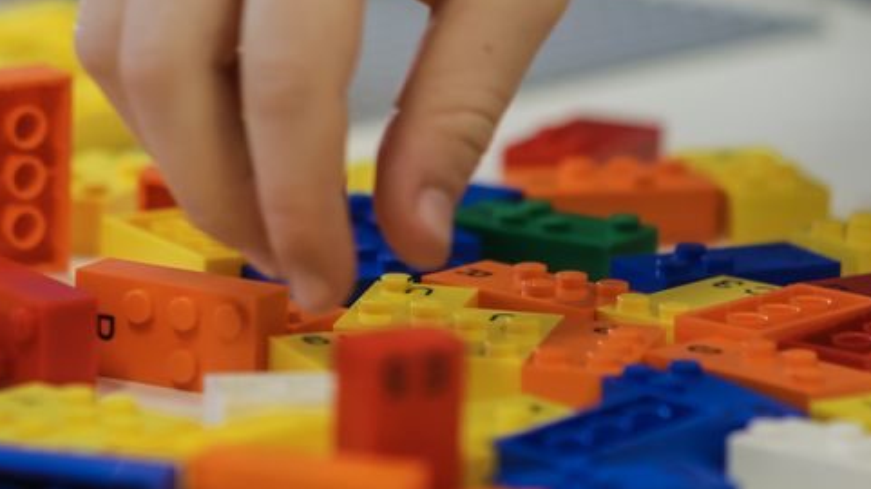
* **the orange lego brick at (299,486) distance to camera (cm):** 38.8
